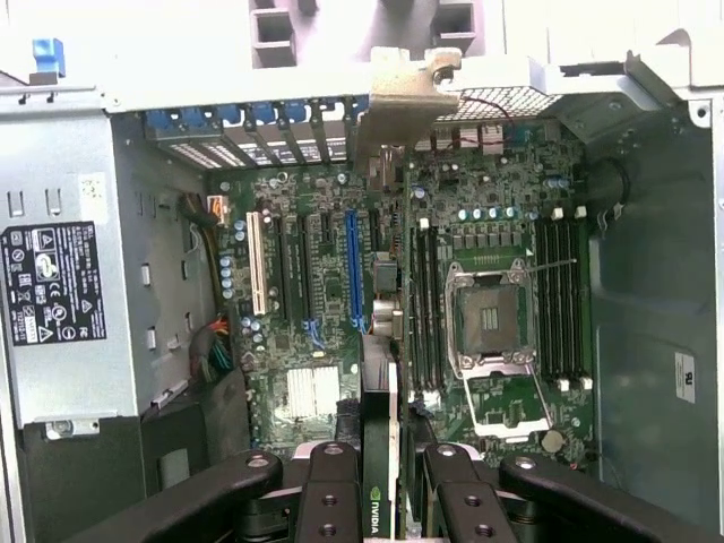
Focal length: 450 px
Measure how much further back the spot at (270, 428) is relative to the spot at (446, 490).
[A] 96 mm
[B] 171 mm
[C] 304 mm
[D] 54 mm
C

What's the z-distance of the spot at (412, 42) from the camera?
[A] 1733 mm
[B] 643 mm
[C] 392 mm
[D] 1056 mm
C

Compute the norm of the vector from the spot at (446, 490) to the spot at (263, 190).
[A] 333 mm
[B] 96 mm
[C] 179 mm
A

Give me the range from the camera to the spot at (263, 190).
[A] 200 mm
[B] 54 mm
[C] 104 mm
[D] 382 mm
D

What's the distance between the spot at (412, 42) and the spot at (270, 428)?
[A] 363 mm
[B] 1526 mm
[C] 177 mm
[D] 744 mm
A

What is the distance between the camera and the spot at (326, 406)?
[A] 386 mm
[B] 815 mm
A

What distance is there between the spot at (326, 406) and the spot at (629, 415)?
[A] 1953 mm
[B] 977 mm
[C] 244 mm
[D] 488 mm
C

